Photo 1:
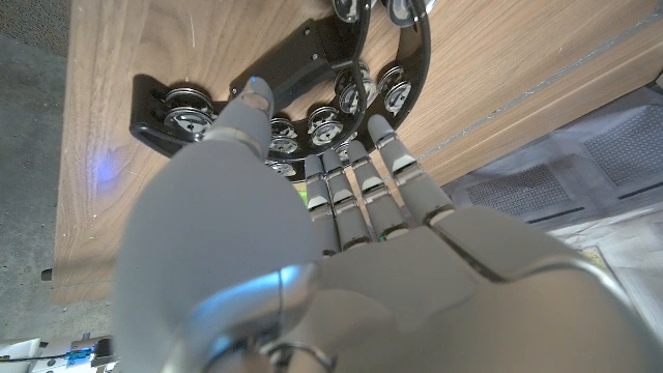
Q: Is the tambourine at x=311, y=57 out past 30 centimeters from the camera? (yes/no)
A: no
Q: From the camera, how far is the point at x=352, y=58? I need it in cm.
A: around 16 centimeters
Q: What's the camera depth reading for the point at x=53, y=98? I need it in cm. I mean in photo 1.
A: around 86 centimeters
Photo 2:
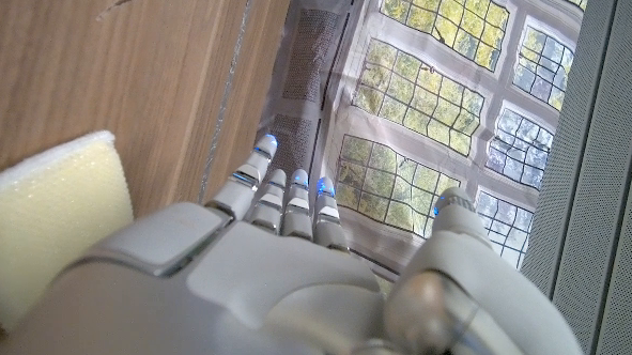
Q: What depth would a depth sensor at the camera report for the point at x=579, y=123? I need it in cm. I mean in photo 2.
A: around 123 centimeters
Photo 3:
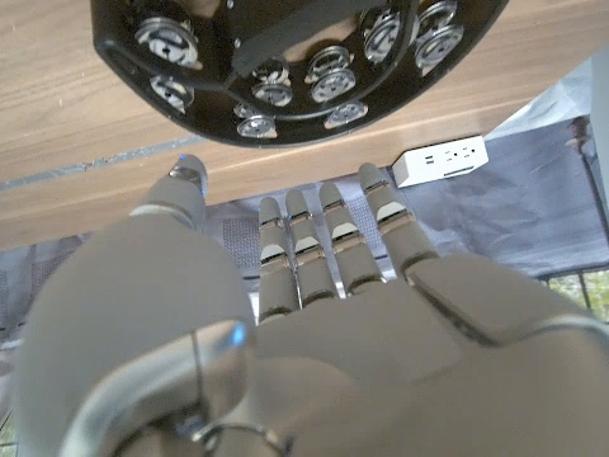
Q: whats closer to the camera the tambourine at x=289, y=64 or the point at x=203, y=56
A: the point at x=203, y=56
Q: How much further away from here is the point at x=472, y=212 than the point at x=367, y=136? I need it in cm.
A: around 13 centimeters
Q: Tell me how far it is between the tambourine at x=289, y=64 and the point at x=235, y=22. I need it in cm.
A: around 8 centimeters
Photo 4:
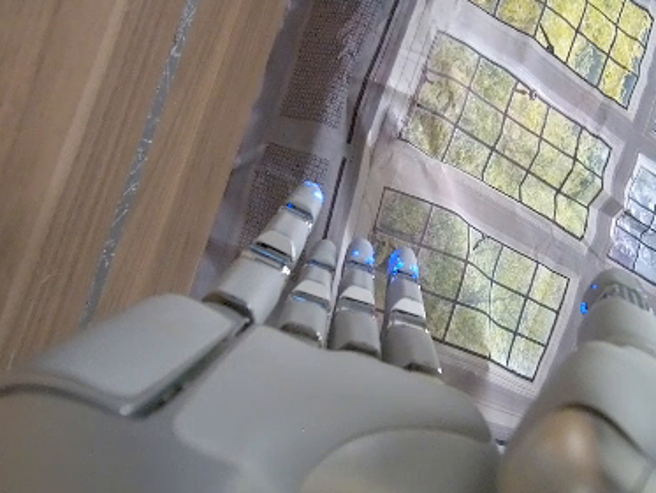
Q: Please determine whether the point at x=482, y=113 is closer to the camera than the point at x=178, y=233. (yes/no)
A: no
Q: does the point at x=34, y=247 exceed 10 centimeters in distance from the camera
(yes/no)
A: yes
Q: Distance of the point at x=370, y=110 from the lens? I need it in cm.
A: around 55 centimeters
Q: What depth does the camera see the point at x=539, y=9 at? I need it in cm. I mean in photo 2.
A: around 65 centimeters
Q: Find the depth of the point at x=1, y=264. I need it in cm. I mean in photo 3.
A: around 59 centimeters
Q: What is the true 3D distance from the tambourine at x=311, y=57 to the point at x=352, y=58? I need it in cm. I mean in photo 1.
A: around 3 centimeters
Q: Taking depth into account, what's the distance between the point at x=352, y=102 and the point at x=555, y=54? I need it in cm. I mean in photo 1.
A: around 28 centimeters
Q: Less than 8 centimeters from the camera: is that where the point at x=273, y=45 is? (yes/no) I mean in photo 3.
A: no
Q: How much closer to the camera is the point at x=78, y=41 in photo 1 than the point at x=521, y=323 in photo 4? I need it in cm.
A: 41 centimeters
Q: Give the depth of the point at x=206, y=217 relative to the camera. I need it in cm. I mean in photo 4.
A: around 54 centimeters
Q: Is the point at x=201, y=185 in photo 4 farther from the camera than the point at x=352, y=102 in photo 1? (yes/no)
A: yes
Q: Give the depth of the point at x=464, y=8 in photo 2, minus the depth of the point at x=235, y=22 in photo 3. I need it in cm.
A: 45 centimeters
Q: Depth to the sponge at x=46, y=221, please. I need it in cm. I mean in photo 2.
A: around 12 centimeters
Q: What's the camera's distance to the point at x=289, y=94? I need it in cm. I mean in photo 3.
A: around 22 centimeters
